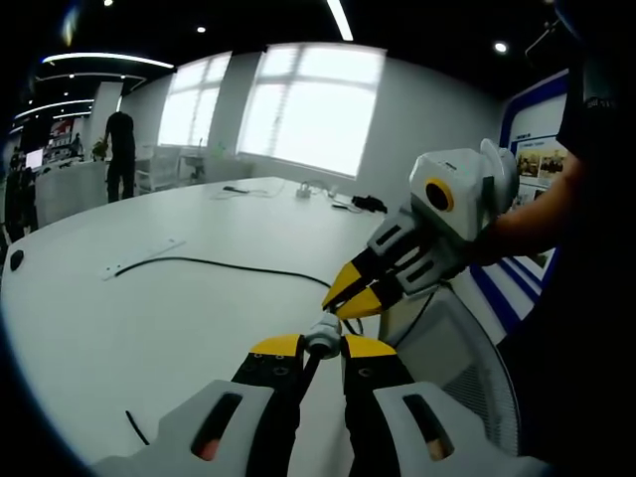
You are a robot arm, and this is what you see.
How far into the scene is the surface at (302, 75), counting from the camera?
A. 2.18 metres
B. 0.52 metres
C. 1.06 metres
D. 4.49 metres
Answer: A.
What's the distance from my viewpoint to the surface at (274, 313)?
A. 0.18 metres
B. 0.40 metres
C. 0.04 metres
D. 0.08 metres
Answer: B.
What's the depth to the surface at (187, 126)?
A. 6.14 metres
B. 2.98 metres
Answer: B.
depth of the surface at (375, 98)
A. 2.02 metres
B. 4.18 metres
Answer: A.
